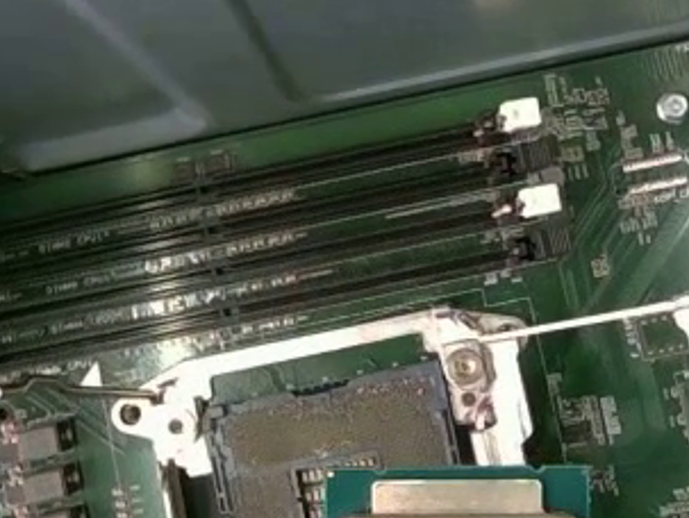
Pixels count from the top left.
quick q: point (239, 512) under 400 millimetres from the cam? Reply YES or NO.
YES
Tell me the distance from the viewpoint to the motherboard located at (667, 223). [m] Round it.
roughly 0.22 metres
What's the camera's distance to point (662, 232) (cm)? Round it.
roughly 22 centimetres
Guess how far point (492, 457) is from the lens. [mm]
roughly 212 millimetres
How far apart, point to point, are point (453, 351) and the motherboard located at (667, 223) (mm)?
roughly 61 millimetres
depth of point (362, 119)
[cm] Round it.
roughly 22 centimetres
